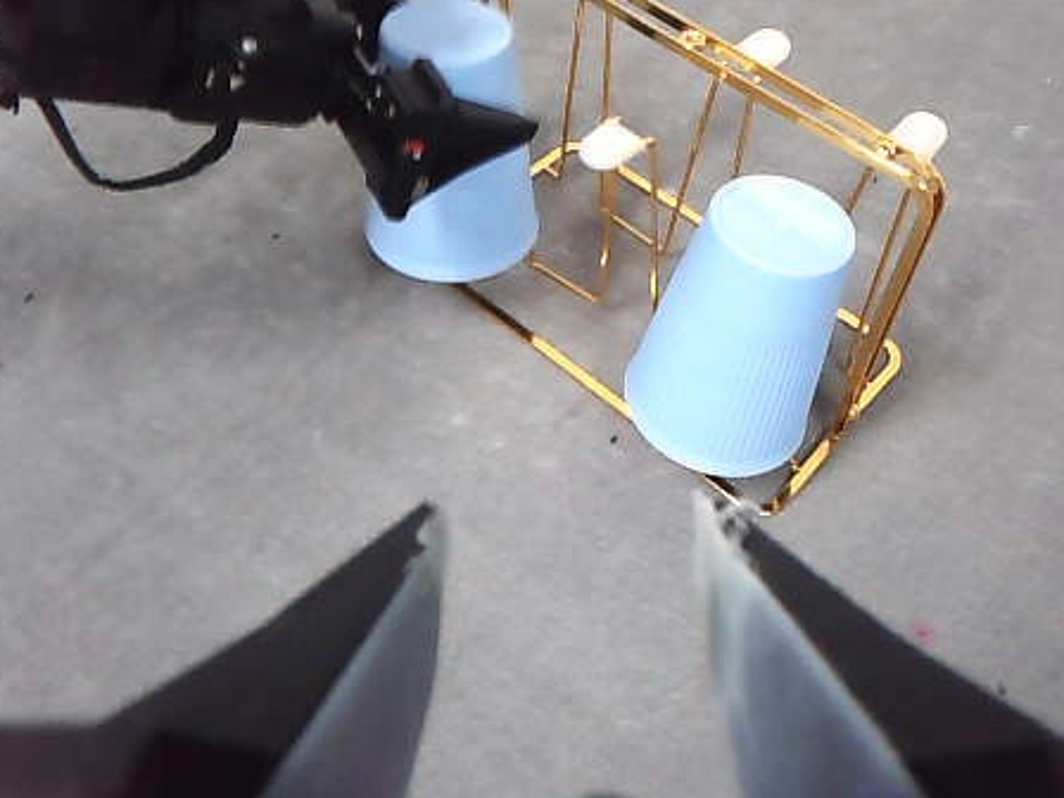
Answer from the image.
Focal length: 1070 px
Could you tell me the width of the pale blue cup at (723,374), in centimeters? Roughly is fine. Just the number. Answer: 7
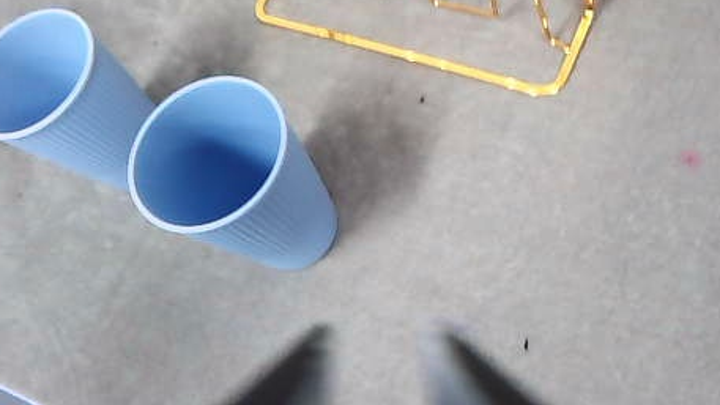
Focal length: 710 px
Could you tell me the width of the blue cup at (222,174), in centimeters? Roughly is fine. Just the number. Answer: 10
